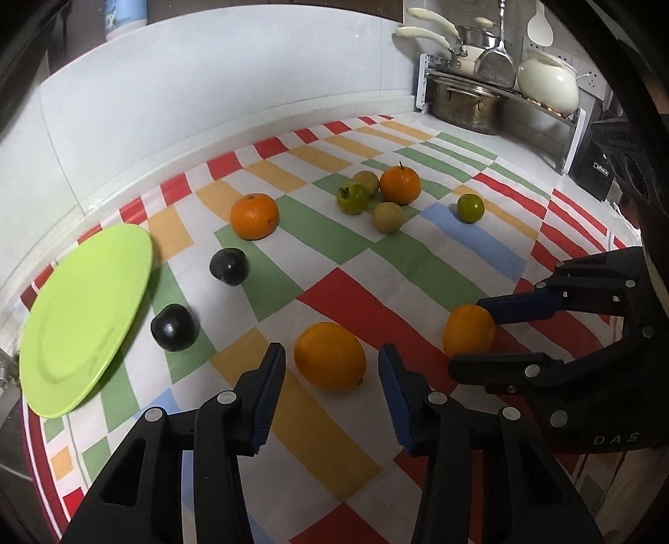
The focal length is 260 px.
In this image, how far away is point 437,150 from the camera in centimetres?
34.1

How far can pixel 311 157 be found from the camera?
31.6cm

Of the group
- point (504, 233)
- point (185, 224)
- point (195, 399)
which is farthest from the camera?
point (185, 224)

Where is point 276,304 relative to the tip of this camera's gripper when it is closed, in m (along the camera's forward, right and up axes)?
(0.035, -0.036, 0.022)

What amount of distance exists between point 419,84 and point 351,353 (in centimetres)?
65.4

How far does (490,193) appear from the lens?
0.848ft

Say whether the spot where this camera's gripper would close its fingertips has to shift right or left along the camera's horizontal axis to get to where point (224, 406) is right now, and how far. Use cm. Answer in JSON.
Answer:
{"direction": "left", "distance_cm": 3.3}

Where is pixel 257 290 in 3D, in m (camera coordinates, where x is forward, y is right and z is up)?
(0.173, -0.051, -0.004)

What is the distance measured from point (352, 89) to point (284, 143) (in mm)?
210

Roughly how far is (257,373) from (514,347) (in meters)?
0.155

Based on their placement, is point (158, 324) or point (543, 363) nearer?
point (543, 363)

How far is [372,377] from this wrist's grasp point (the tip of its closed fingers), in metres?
0.027

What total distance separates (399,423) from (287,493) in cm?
7.2

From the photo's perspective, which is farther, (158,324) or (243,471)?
(158,324)

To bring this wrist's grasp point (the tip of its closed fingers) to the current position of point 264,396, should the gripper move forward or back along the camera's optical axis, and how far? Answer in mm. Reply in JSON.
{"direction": "back", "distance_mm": 51}

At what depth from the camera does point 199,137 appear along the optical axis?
0.277 meters

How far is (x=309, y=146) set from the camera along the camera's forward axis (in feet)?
1.126

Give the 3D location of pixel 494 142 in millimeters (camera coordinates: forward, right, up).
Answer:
(414, 355, 309)

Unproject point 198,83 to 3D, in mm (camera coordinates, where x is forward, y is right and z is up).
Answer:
(224, -173, 261)

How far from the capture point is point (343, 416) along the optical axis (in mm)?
119

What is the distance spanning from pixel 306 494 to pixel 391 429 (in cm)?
5.4

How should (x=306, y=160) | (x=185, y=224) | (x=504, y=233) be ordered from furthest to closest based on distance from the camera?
(x=306, y=160) → (x=185, y=224) → (x=504, y=233)

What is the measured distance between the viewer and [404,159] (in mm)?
310

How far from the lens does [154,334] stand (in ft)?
0.423

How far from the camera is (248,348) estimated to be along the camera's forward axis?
145mm

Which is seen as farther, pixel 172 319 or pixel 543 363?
pixel 172 319

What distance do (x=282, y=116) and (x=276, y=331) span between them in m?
0.349
